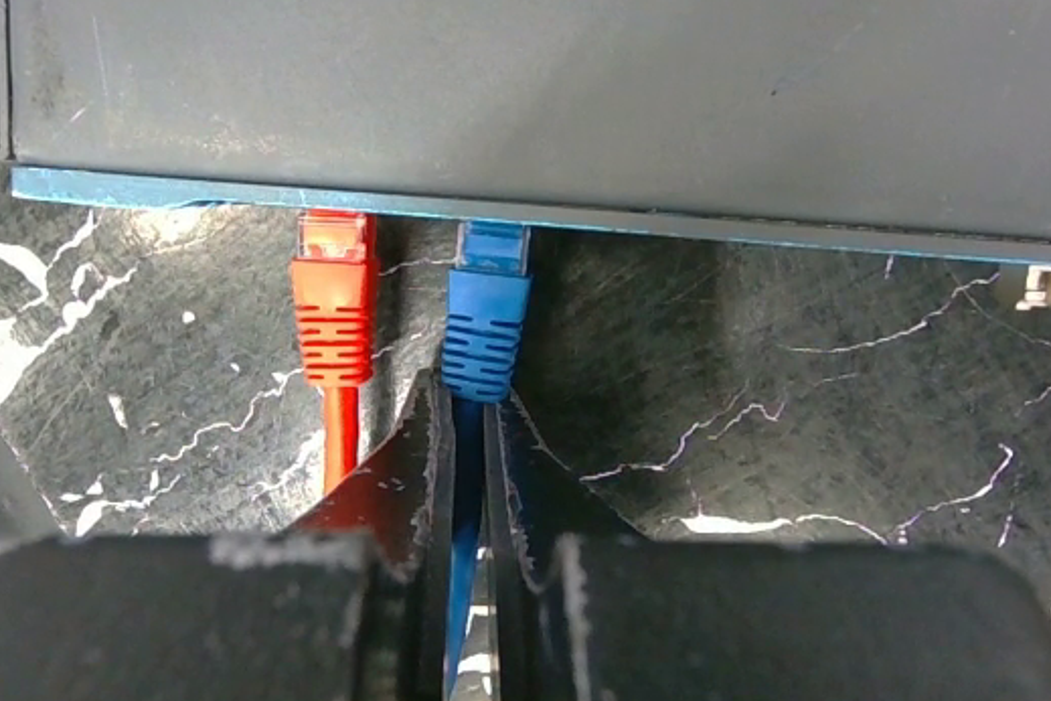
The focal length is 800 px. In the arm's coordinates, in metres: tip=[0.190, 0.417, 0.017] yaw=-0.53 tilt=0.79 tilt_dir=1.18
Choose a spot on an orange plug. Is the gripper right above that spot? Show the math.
Orange plug: pixel (337, 268)
Going straight down, the gripper lands at: (472, 401)
Offset right in the picture ≈ -0.020 m
Offset up in the picture ≈ 0.026 m
Picture right, in the arm's axes = (cos(yaw), sin(yaw)) = (cos(-0.53), sin(-0.53)) = (0.863, -0.506)
Picture up, in the arm's axes = (-sin(yaw), cos(yaw)) = (0.506, 0.863)
Move = offset right × picture right + offset up × picture up = -0.020 × (0.863, -0.506) + 0.026 × (0.506, 0.863) = (-0.004, 0.033) m
New position = tip + move = (0.190, 0.417) + (-0.004, 0.033) = (0.186, 0.450) m
Distance to move = √((-0.004)² + 0.033²) = 0.033 m
Lined up (within 0.02 m)? 0.033 ≥ 0.02, so no
